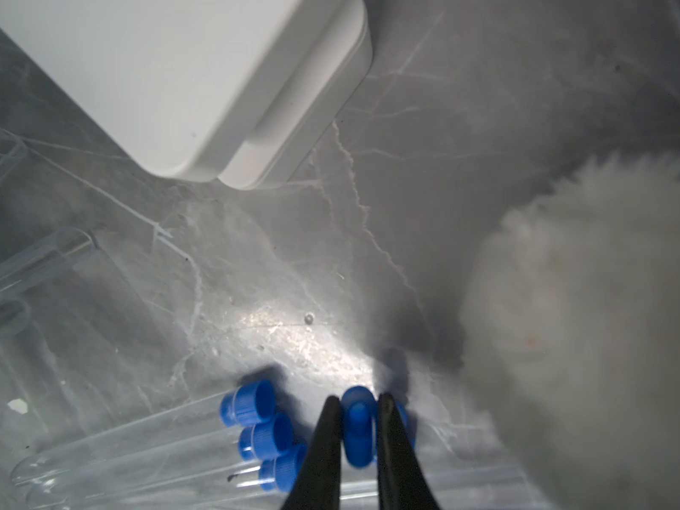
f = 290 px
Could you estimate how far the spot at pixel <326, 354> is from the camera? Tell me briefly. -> The spot at pixel <326, 354> is at a depth of 123 mm.
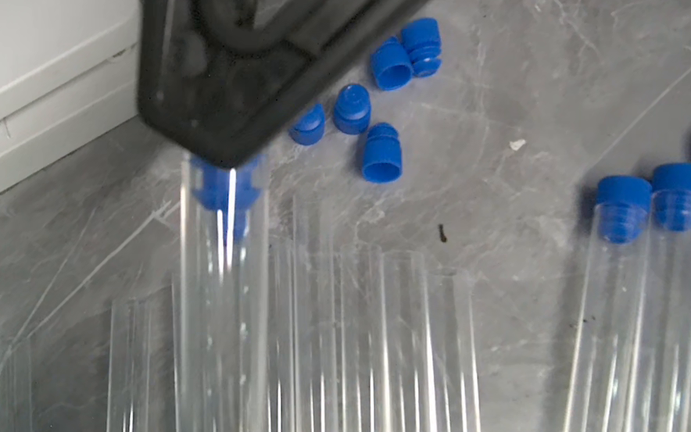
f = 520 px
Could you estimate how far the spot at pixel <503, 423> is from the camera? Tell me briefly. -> The spot at pixel <503, 423> is at a depth of 199 mm.
